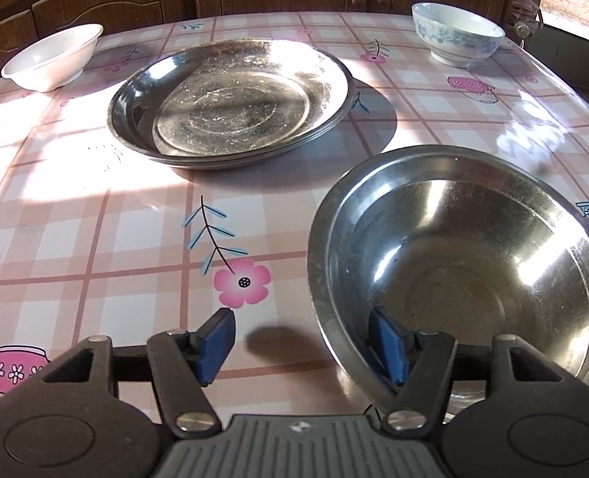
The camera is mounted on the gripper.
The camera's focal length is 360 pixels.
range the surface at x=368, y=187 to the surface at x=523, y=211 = 9.1 centimeters.
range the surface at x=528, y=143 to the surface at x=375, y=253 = 24.2 centimeters.
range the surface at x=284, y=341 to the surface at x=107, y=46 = 53.2 centimeters.
